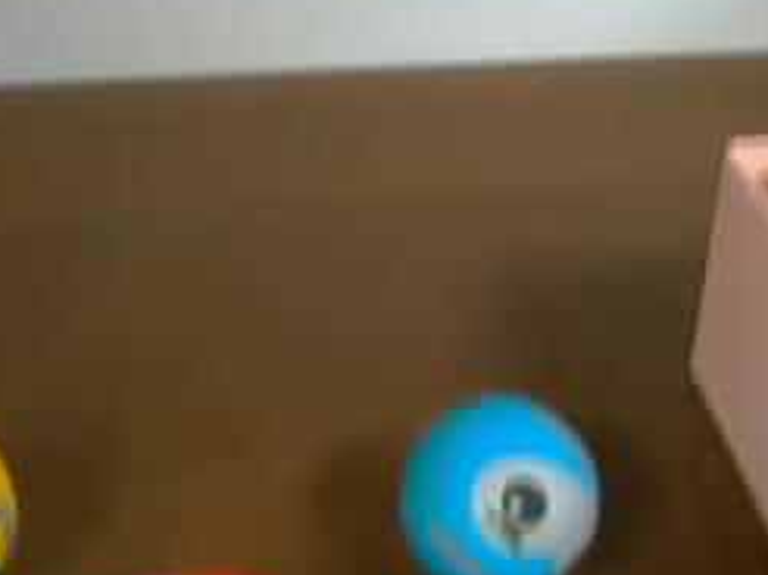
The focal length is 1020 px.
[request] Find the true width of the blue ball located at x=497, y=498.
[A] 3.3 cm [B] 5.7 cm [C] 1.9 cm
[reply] [B]
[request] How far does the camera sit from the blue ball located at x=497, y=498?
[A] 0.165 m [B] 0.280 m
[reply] [B]
